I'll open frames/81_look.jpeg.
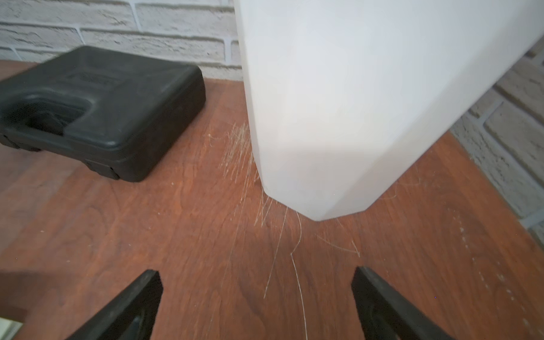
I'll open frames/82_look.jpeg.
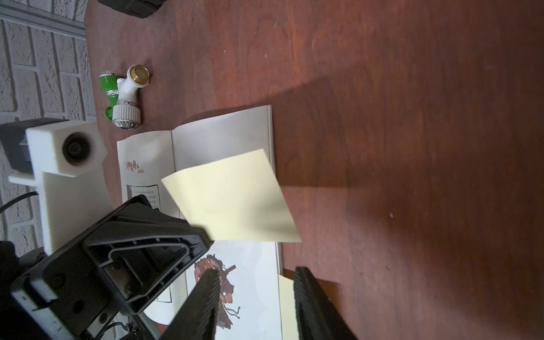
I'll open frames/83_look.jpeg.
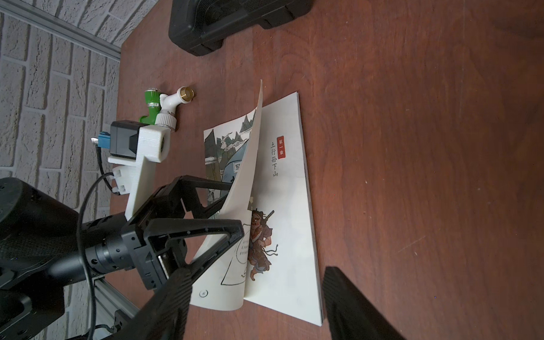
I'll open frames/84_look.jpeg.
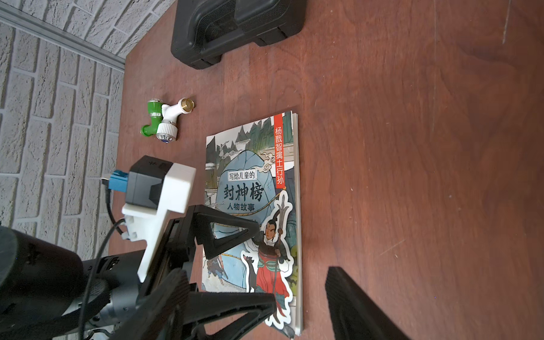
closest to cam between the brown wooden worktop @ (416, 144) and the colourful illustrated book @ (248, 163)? brown wooden worktop
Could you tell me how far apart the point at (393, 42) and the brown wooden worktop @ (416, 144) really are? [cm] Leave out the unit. 9.6
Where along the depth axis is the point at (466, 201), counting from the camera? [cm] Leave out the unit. 16.5
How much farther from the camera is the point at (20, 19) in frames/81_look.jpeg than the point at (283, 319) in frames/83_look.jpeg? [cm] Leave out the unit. 14.5
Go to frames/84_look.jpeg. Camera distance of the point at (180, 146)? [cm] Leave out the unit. 40.8
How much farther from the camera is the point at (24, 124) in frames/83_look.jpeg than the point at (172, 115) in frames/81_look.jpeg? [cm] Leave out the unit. 26.3
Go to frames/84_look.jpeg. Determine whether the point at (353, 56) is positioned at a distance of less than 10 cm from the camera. No.
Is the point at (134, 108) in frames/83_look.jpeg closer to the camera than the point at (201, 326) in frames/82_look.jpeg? No.
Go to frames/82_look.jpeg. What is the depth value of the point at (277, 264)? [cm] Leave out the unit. 16.0
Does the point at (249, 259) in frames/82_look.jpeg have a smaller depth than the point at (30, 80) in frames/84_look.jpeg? Yes.
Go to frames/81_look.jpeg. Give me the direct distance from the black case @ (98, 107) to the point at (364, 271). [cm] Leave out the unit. 29.0
